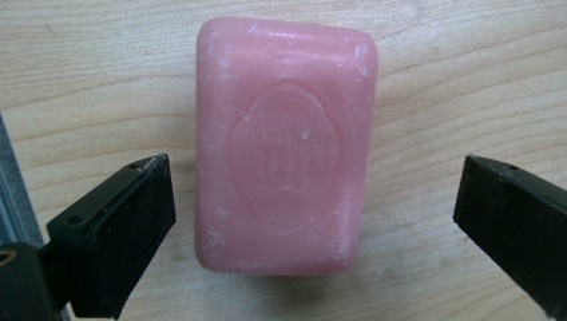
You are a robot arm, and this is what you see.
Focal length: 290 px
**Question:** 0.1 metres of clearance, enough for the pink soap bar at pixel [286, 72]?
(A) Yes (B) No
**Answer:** (A)

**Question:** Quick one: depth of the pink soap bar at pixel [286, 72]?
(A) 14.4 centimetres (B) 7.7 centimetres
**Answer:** (B)

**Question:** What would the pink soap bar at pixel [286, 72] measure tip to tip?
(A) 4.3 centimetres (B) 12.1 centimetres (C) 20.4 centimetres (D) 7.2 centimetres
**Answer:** (D)

